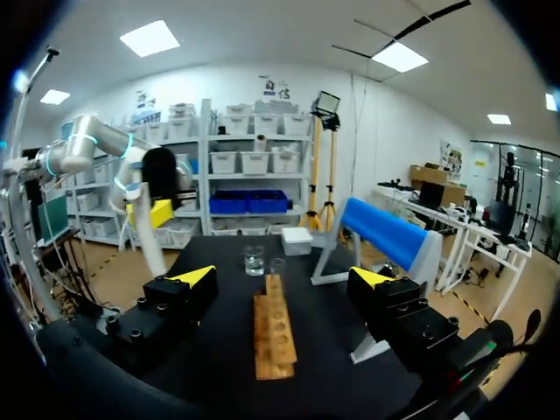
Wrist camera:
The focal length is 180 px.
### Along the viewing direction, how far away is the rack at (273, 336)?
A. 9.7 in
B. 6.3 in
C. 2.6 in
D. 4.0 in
A

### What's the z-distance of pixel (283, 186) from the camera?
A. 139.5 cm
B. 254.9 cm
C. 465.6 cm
B

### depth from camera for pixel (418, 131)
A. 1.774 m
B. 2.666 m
B

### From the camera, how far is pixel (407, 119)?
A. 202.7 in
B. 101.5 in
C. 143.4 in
B

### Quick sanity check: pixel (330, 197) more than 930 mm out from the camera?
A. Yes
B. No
A

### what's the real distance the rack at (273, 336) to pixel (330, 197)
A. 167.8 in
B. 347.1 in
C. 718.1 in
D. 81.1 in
D

